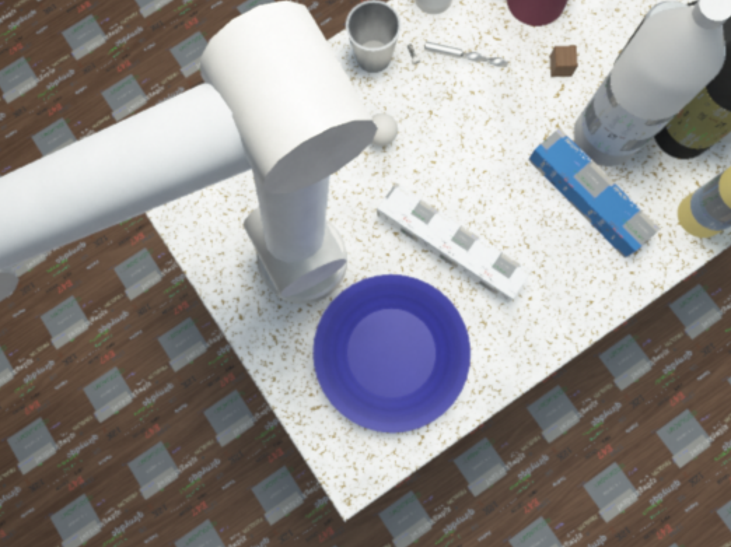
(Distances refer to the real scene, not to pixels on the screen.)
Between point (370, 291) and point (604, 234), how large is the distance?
1.000 feet

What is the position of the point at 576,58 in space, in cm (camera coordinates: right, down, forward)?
(27.3, -28.0, 92.6)

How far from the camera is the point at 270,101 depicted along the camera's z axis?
43.4 cm

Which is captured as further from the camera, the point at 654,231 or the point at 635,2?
the point at 635,2

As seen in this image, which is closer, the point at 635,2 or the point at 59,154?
the point at 59,154

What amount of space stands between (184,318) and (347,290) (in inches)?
34.03

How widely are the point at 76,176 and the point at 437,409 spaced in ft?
1.706

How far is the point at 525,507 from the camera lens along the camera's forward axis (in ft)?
5.126

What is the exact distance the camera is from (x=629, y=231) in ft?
2.866

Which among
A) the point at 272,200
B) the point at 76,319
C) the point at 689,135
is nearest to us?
the point at 272,200

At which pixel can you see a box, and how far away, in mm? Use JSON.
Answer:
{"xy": [593, 193], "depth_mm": 883}

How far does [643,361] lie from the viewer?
161.4cm

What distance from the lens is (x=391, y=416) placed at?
34.11 inches

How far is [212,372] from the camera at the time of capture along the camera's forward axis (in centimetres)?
162.6

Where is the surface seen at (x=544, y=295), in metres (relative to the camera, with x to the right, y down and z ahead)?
(0.225, 0.028, 0.904)

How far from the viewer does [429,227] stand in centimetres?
88.3

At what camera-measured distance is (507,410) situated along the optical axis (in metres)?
1.600

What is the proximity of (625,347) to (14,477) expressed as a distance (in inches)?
55.06
